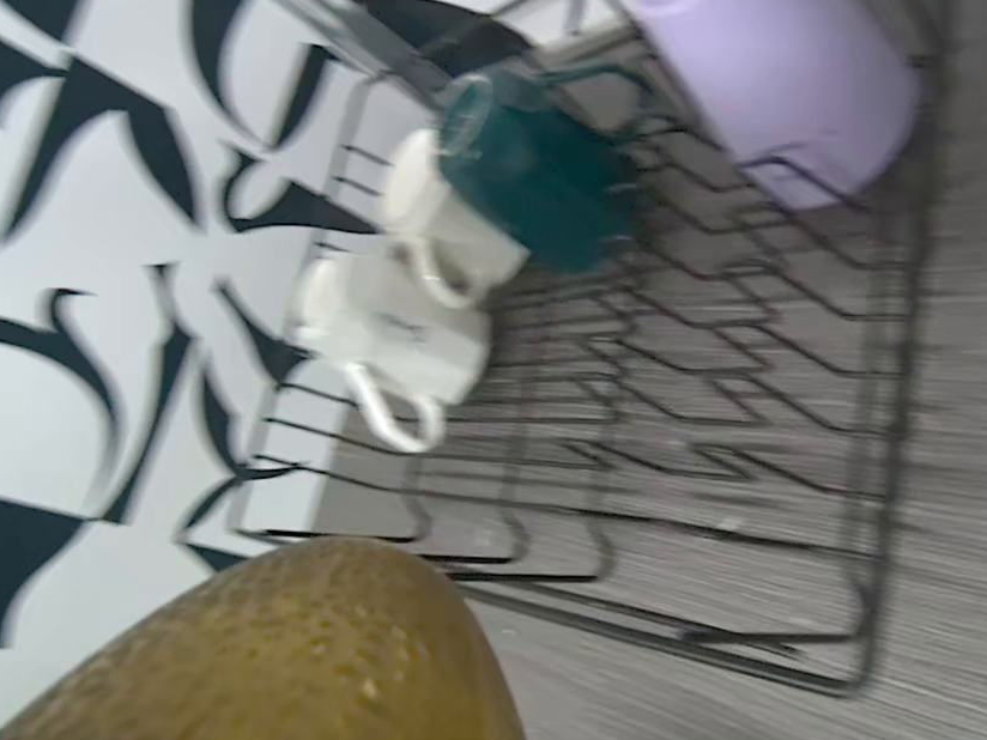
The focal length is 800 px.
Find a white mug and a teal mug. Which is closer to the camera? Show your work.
White mug: pixel (458, 246), depth ≈ 52.3 cm
Teal mug: pixel (530, 165), depth ≈ 43.4 cm
Comparison: 43.4 < 52.3
Closer: teal mug
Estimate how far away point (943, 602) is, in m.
0.33
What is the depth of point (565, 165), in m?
0.44
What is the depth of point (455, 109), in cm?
44.3
